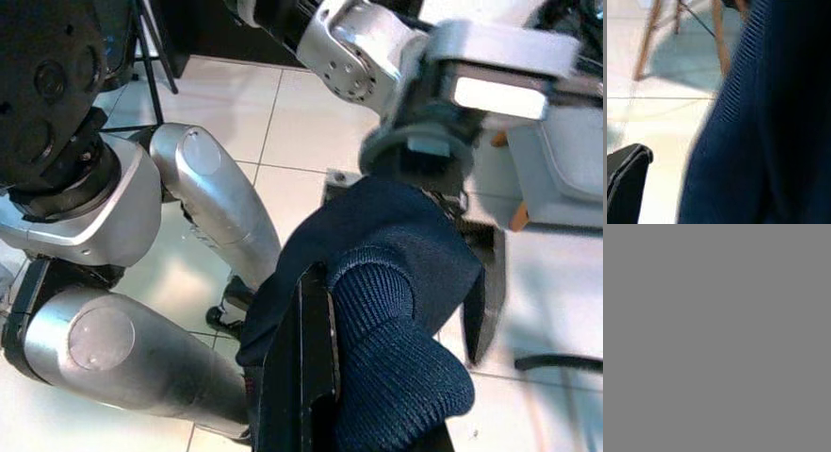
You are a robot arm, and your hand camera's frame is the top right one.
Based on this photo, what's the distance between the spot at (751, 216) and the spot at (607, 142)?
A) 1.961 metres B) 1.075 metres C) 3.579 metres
B
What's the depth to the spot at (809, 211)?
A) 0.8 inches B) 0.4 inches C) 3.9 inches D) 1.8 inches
C
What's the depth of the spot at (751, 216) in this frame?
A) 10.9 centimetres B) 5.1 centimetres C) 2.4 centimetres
A
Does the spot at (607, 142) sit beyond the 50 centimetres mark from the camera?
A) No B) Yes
B
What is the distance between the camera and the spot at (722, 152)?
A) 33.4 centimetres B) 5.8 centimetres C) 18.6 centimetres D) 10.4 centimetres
D
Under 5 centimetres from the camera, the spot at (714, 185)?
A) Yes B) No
B
